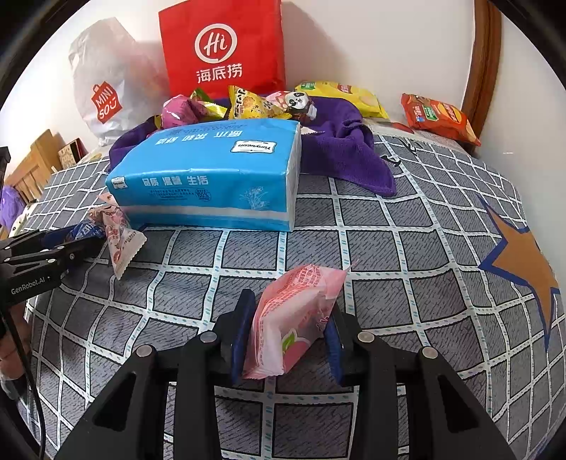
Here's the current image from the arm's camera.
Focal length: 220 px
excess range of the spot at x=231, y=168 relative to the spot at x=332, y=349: 4.0 cm.
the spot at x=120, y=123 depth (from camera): 32.4 cm.
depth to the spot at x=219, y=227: 16.0 cm.
